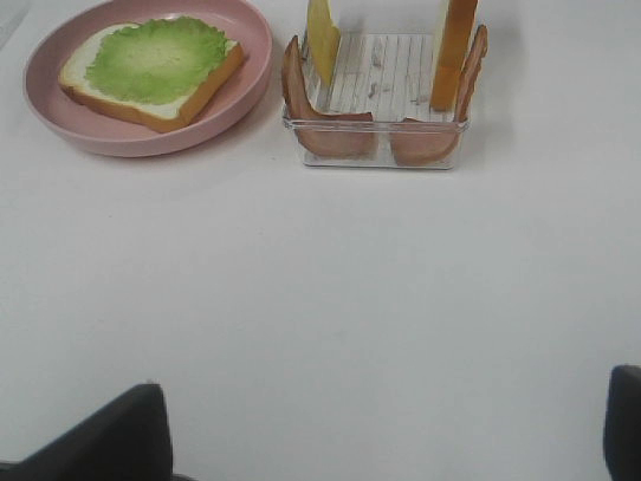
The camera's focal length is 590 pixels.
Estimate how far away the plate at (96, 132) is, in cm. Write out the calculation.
Physical size ≈ 19.6 cm
Edges: (24, 78), (269, 78)
Size in the image = 269 − 24 = 245 px
Distance from the camera = focal length × physical size ÷ size in the image = 590 × 19.6 ÷ 245 = 47.2 cm
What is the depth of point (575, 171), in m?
0.43
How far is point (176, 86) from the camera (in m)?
0.47
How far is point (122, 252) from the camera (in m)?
0.41
